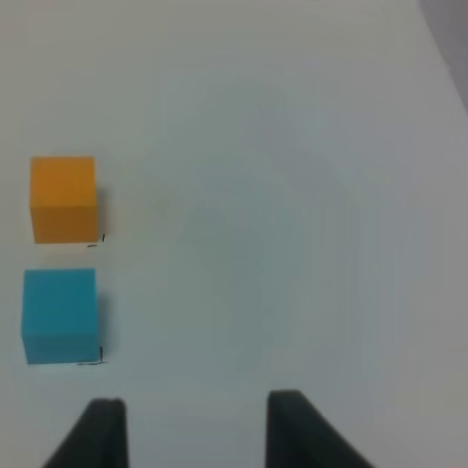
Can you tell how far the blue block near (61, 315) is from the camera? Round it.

Approximately 35 centimetres.

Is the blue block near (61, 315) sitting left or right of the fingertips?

Left.

